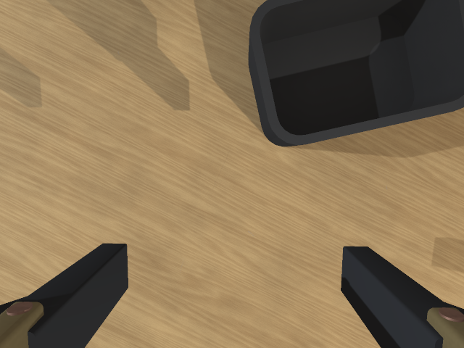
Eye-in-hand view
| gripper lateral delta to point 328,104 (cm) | right by 7.1 |
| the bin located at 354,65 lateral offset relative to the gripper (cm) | right by 8.9 |
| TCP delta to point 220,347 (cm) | left by 1.2, down by 12.3 and forward by 12.1 |
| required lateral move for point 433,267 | right |
